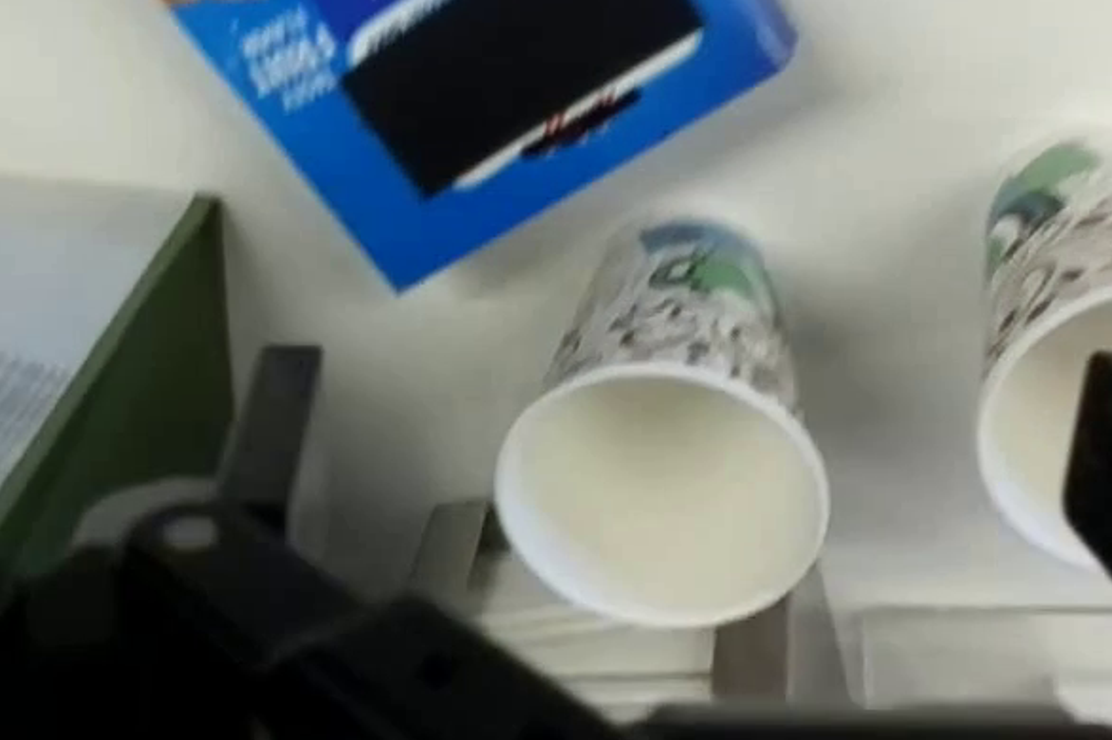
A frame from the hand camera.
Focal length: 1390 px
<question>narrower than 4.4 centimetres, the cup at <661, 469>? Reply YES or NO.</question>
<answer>NO</answer>
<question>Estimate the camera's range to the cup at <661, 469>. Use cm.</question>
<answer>41.3 centimetres.</answer>
